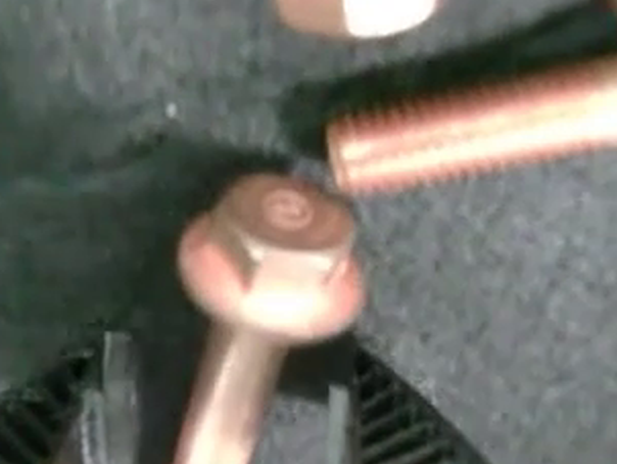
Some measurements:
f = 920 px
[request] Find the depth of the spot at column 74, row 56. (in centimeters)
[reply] I'd estimate 10.2 centimeters.
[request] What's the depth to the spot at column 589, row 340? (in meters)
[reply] The spot at column 589, row 340 sits about 0.131 meters away.
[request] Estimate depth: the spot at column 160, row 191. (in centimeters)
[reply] It's roughly 11.3 centimeters from the lens.
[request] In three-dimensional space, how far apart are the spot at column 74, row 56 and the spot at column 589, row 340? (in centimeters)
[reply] They're about 7.9 centimeters apart.
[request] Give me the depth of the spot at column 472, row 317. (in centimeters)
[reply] The camera is 12.8 centimeters from the spot at column 472, row 317.
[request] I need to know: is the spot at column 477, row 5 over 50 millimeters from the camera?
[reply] Yep
